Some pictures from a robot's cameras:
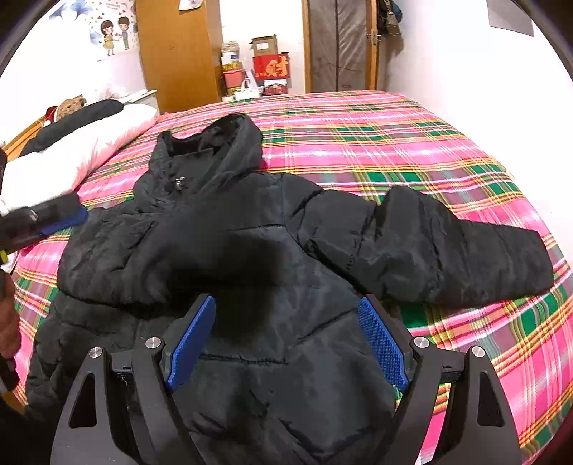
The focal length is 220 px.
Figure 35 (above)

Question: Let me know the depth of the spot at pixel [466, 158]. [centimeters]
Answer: 37.4 centimetres

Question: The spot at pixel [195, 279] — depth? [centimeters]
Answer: 22.2 centimetres

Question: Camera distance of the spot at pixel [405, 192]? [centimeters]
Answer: 24.7 centimetres

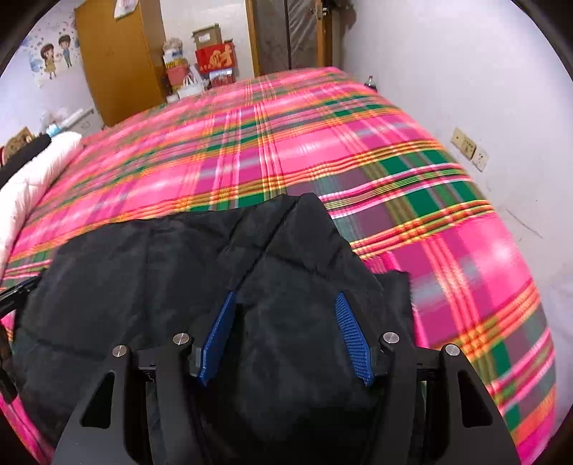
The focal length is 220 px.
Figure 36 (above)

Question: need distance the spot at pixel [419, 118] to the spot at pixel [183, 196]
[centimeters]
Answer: 135.6 centimetres

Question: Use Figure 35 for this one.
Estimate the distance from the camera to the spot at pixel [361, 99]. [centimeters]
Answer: 78.7 centimetres

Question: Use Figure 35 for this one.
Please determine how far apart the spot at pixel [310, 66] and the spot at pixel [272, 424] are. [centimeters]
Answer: 287.9 centimetres

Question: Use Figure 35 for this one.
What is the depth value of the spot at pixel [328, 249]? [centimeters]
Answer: 22.6 centimetres

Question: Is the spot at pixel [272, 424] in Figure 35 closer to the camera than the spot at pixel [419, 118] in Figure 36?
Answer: yes

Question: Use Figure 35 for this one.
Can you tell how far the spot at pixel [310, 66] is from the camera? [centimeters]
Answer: 197.6 centimetres

